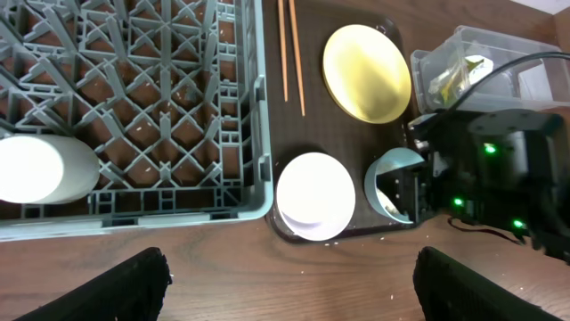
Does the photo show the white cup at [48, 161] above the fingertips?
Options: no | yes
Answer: yes
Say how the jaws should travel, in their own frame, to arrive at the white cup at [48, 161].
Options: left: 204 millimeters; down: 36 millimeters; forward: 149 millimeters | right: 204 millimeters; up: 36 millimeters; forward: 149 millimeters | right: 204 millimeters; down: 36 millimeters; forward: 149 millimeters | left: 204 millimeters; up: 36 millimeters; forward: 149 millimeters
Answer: left: 204 millimeters; down: 36 millimeters; forward: 149 millimeters
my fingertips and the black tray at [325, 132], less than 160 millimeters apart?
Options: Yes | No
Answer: No
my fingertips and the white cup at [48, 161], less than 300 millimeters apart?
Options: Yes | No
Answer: Yes
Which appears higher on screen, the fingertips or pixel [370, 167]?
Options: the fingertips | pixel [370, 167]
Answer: pixel [370, 167]
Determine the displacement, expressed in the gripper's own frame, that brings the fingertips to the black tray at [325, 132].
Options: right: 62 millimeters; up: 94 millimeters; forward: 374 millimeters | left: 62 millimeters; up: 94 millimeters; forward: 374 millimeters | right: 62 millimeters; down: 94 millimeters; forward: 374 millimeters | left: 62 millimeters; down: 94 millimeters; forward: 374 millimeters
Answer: right: 62 millimeters; down: 94 millimeters; forward: 374 millimeters
